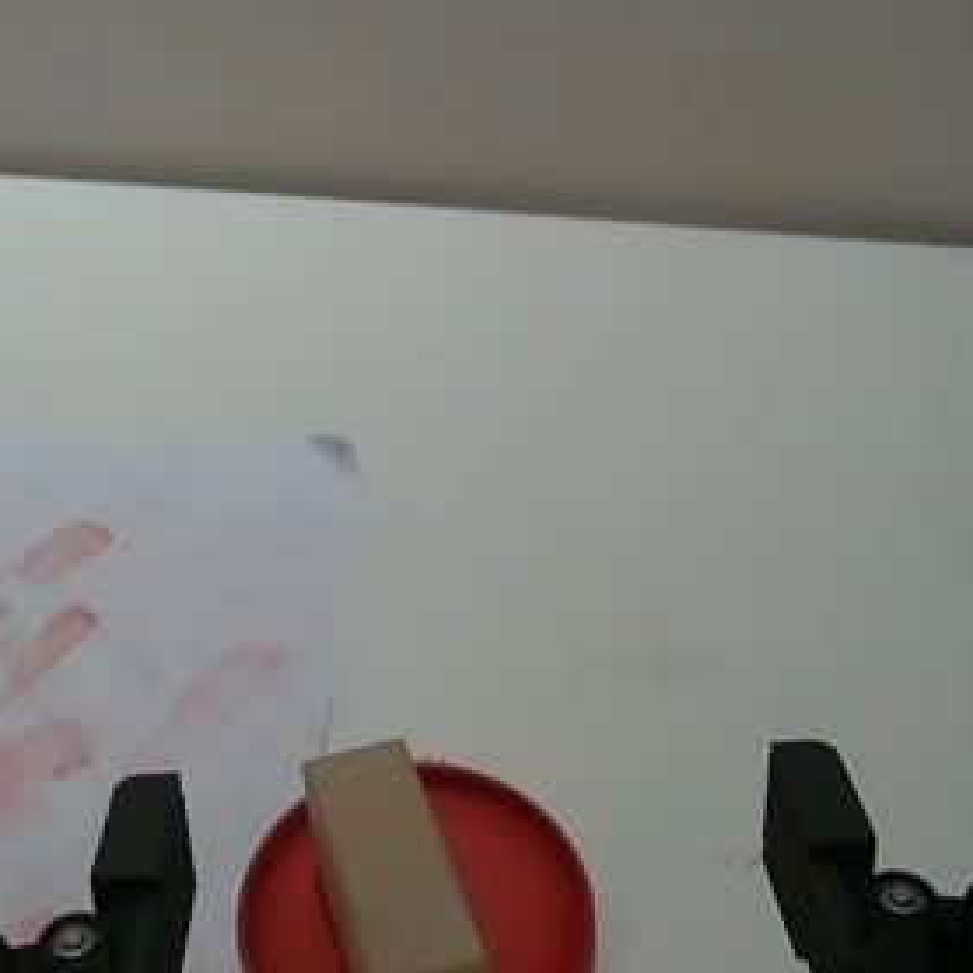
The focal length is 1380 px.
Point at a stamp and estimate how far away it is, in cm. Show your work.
Location: (386, 915)
Opposite edges: (338, 928), (463, 893)
Size in pixels = √((463 − 338)² + (928 − 893)²) = 130 px
Real size ≈ 1.9 cm
Depth = focal length × real size / size in pixels = 1380 × 1.9 / 130 = 20.2 cm
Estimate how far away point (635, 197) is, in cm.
46.0
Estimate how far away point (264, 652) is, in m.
0.298
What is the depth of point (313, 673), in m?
0.295
